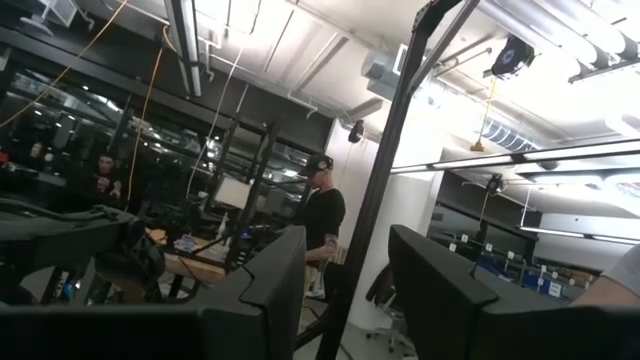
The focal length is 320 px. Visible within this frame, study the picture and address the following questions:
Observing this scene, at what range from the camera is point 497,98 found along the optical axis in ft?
10.986

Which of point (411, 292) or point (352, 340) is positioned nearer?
point (411, 292)

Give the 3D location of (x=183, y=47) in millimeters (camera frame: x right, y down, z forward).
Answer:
(-1272, -1245, 2949)

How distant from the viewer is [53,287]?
219.7cm

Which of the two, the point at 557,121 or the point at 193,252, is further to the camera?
the point at 557,121

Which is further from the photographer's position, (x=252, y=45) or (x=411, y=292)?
(x=252, y=45)

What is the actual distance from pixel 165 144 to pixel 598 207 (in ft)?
20.712

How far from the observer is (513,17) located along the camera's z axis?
1.707 metres

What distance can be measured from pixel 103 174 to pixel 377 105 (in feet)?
11.907

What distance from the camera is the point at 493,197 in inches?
211.16

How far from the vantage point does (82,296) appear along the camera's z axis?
1828mm

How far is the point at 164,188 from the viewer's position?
460.4cm

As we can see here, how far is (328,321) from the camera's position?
754 millimetres

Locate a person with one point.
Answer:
[322, 225]

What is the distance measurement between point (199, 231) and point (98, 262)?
2238 millimetres

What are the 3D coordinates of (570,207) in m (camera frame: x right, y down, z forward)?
(3.791, 0.372, 4.887)

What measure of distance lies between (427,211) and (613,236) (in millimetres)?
2509

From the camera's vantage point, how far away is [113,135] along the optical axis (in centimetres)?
452.2
